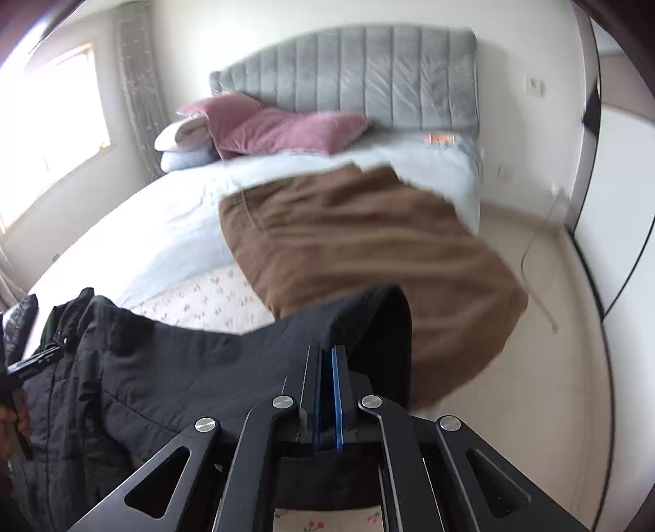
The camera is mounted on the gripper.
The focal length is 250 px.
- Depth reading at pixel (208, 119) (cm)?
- Approximately 105.4 cm.
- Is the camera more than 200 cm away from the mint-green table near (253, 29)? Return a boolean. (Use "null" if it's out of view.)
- null
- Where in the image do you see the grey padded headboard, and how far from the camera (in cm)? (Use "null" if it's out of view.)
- (369, 70), 90.1 cm
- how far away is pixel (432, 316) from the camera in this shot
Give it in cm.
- Approximately 24.7 cm.
